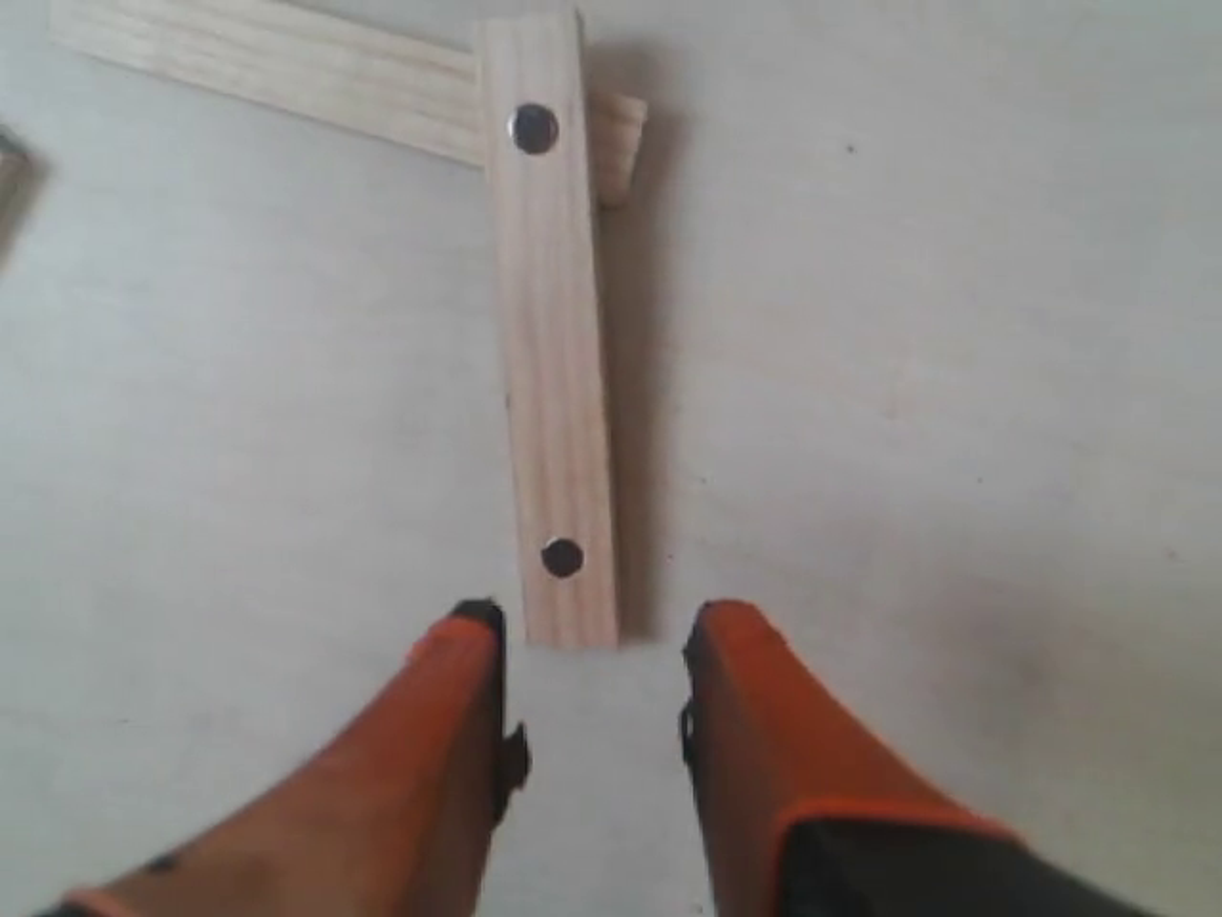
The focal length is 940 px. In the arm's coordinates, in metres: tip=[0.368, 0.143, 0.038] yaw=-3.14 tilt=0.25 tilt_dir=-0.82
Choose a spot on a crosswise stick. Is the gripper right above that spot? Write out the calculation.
Crosswise stick: pixel (268, 69)
Going straight down, the gripper lands at: (652, 544)
Offset right in the picture ≈ -0.070 m
Offset up in the picture ≈ 0.082 m
Picture right, in the arm's axes = (cos(yaw), sin(yaw)) = (cos(-3.14), sin(-3.14)) = (-1.000, -0.002)
Picture up, in the arm's axes = (-sin(yaw), cos(yaw)) = (0.002, -1.000)
Move = offset right · picture right + offset up · picture up = -0.070 · (-1.000, -0.002) + 0.082 · (0.002, -1.000) = (0.070, -0.082) m
New position = tip + move = (0.368, 0.143) + (0.070, -0.082) = (0.438, 0.061) m
Distance to move = √(0.070² + (-0.082)²) = 0.108 m
Lined up (within 0.02 m)? 0.108 ≥ 0.02, so no
